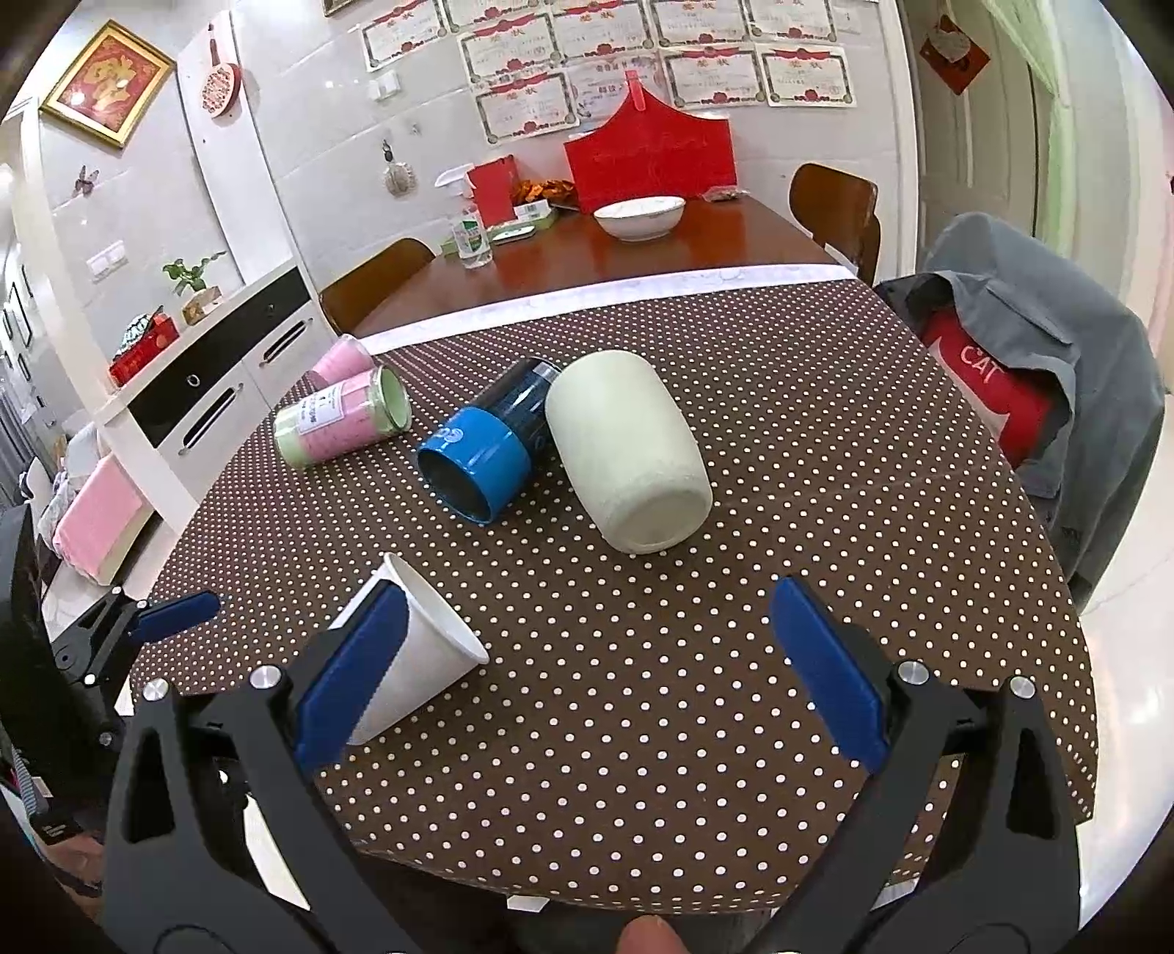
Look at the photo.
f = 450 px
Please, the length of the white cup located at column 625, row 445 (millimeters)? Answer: 121 millimeters
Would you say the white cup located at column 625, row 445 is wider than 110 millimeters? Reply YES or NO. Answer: NO
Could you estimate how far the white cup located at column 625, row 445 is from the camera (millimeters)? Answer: 226 millimeters
